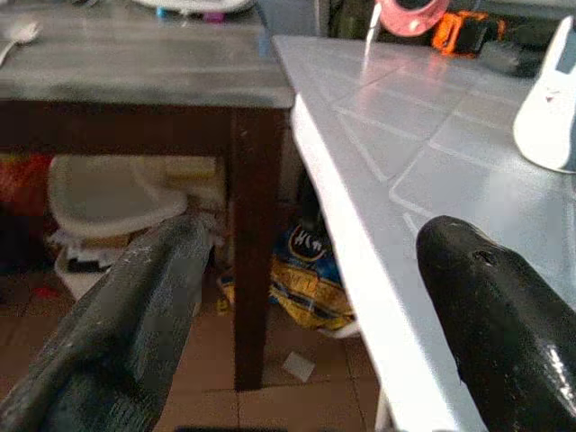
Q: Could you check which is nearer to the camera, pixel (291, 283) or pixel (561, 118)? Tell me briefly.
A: Pixel (561, 118), it seems.
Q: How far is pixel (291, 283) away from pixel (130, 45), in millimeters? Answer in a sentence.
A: That's roughly 562 millimeters.
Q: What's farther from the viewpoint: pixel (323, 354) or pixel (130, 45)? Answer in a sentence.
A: Pixel (323, 354) sits farther back.
